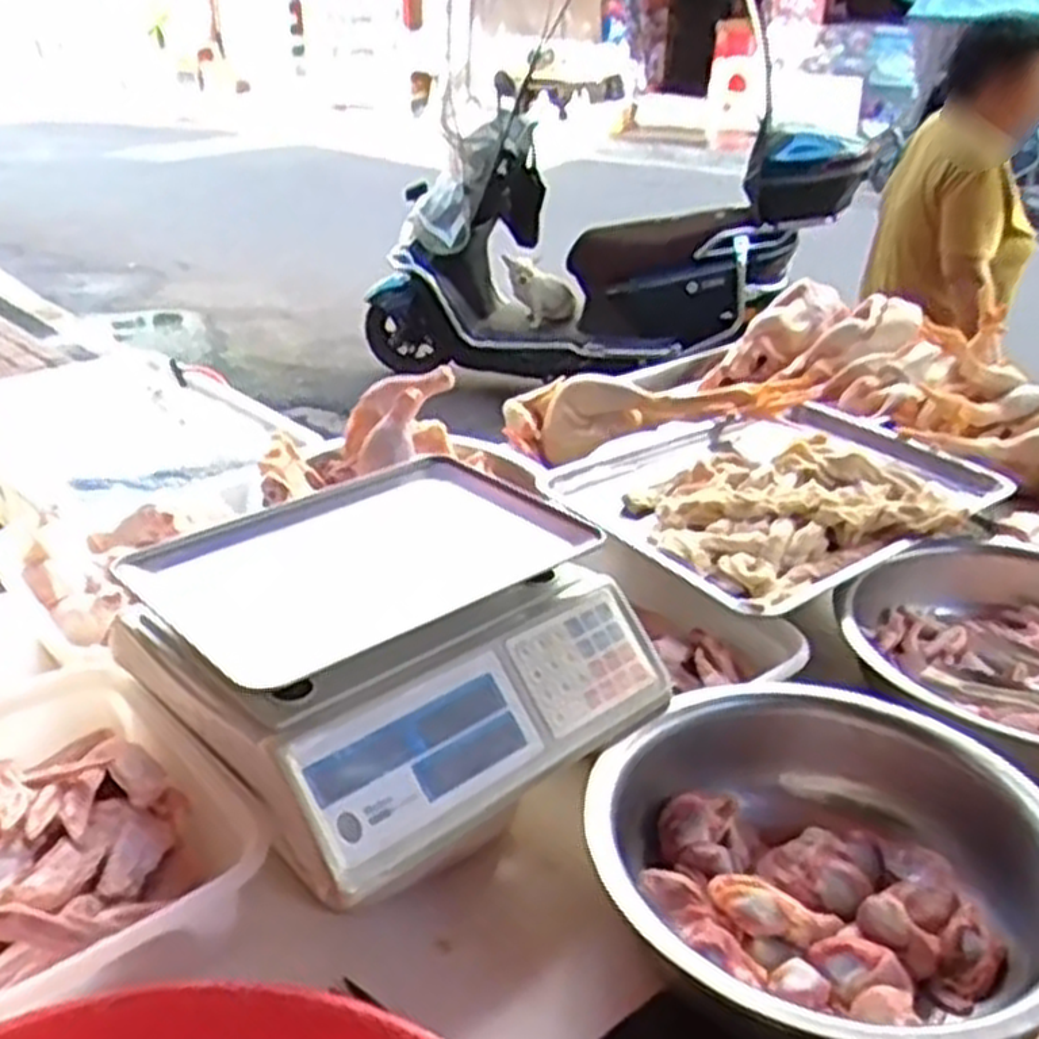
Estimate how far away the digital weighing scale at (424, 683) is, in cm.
83.6
